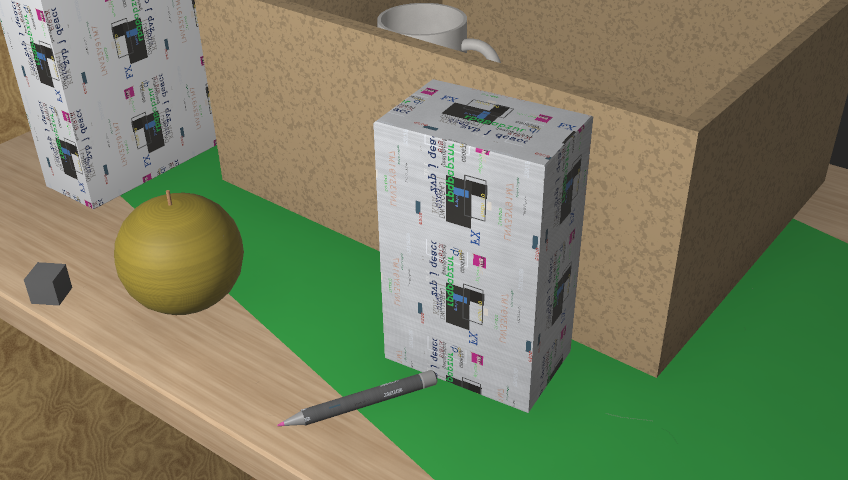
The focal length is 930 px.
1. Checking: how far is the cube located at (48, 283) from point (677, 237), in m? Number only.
0.414
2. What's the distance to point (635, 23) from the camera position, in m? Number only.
0.799
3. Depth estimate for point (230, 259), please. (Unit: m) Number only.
0.609
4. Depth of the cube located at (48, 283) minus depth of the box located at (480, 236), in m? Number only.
0.133
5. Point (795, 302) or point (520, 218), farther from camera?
point (795, 302)
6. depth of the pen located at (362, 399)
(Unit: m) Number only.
0.552
